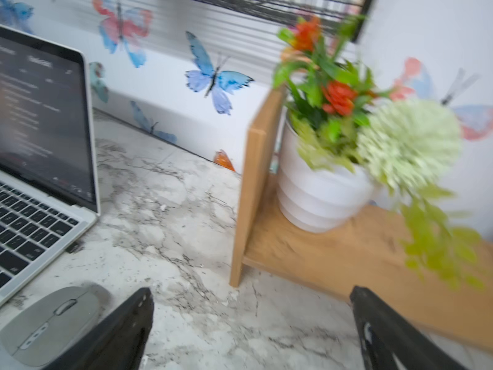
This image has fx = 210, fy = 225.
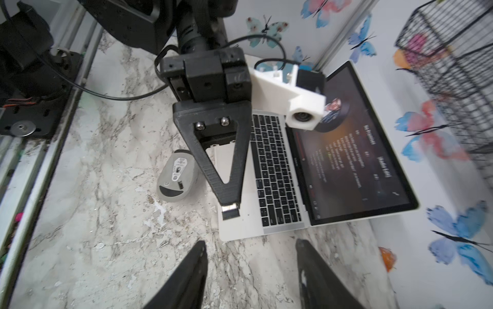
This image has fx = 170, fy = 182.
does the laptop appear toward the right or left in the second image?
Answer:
right
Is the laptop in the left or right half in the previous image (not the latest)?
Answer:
left
